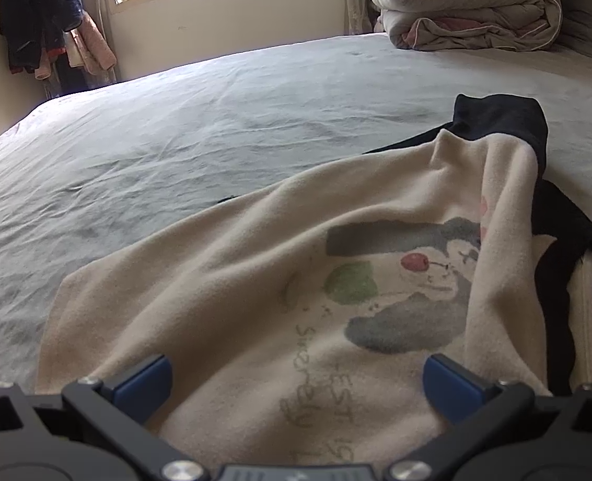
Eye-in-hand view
> Could you estimate how far the surface at (320, 343) is from the camera in centimetres? Tell me briefly.
About 16.6 cm from the camera.
> I want the one farther from the camera, the surface at (91, 254) or the surface at (337, 125). Tell me briefly.
I think the surface at (337, 125).
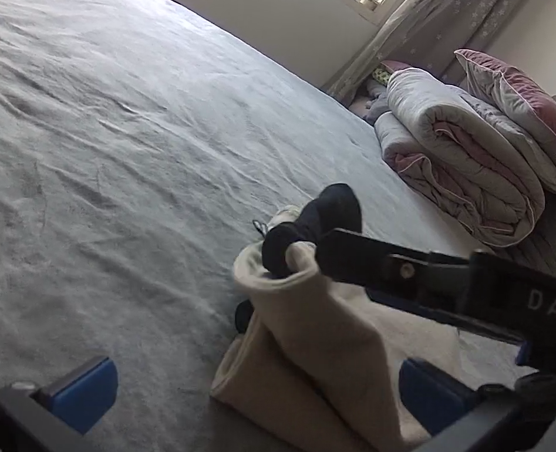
> Could you estimate how far the beige garment located at (310, 359) is from the camera in centimetres? Tell me briefly.
About 20.7 cm from the camera.
> I want the one farther from the camera, the pink cushion located at (533, 119) or the surface at (172, 175). Tell me briefly.
I think the pink cushion located at (533, 119).
